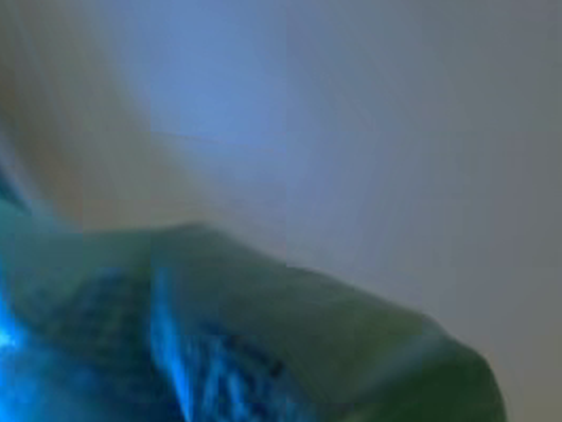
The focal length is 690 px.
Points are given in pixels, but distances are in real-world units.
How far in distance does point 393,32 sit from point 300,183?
0.051 metres

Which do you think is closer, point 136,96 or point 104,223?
point 136,96

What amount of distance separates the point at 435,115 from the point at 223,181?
63 mm

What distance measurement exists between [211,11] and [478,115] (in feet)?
0.236

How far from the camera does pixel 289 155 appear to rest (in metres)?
0.193

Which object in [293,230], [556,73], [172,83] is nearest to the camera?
[556,73]

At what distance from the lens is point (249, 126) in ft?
0.622

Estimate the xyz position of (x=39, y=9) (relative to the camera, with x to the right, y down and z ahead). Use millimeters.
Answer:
(-63, -52, 181)

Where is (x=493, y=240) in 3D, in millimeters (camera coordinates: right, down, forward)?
(60, 9, 196)

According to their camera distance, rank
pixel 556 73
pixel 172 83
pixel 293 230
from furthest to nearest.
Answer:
pixel 293 230 → pixel 172 83 → pixel 556 73

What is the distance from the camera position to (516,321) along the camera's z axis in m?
0.212

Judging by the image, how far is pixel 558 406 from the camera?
23.0cm

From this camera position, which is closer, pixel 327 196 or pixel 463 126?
pixel 463 126

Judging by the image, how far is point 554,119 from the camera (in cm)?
17.2

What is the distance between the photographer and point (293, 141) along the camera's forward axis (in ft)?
0.622

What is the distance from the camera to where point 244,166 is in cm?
19.7

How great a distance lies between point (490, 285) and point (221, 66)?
0.101m

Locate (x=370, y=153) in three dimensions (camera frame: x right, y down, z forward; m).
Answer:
(0.024, -0.015, 0.187)

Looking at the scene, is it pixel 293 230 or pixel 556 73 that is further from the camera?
pixel 293 230

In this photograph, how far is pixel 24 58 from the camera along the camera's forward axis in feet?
0.623

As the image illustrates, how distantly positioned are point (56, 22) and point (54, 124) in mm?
31

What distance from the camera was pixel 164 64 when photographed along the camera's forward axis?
0.184 m

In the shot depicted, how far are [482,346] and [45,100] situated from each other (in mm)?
153
